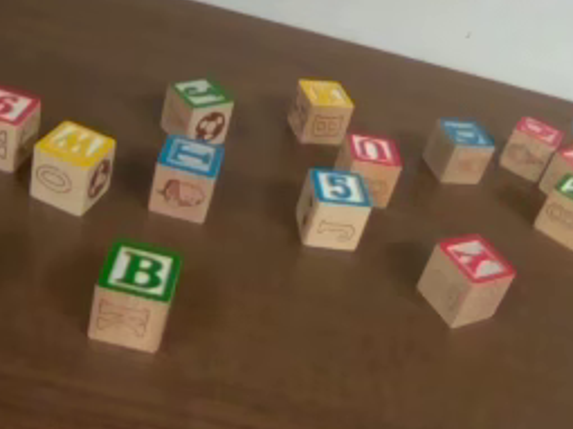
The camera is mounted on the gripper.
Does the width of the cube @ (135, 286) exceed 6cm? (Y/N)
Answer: N
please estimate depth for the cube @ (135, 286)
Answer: approx. 29.1cm
